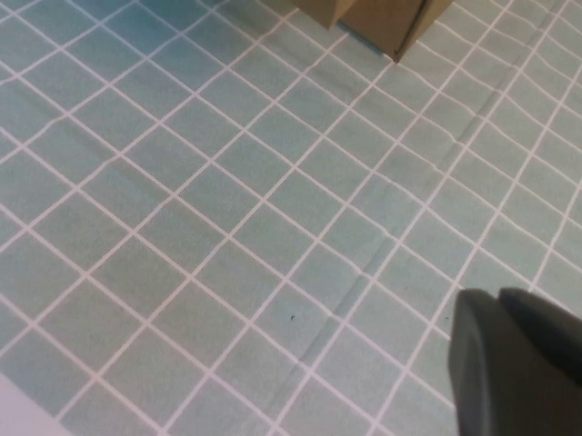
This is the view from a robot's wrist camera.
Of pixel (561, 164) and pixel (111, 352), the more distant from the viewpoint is pixel (561, 164).
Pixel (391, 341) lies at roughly 351 mm from the camera.
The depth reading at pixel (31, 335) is 304 mm.
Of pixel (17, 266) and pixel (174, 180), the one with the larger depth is pixel (174, 180).
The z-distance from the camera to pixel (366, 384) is 333 mm.
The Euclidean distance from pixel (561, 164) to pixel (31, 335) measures 421 mm.
